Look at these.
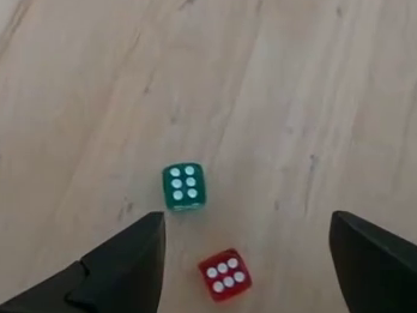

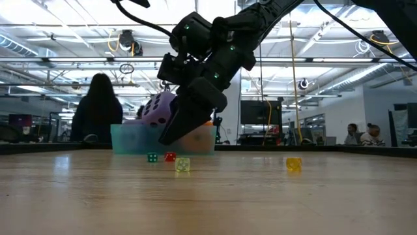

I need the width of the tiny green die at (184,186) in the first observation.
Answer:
1.4 cm
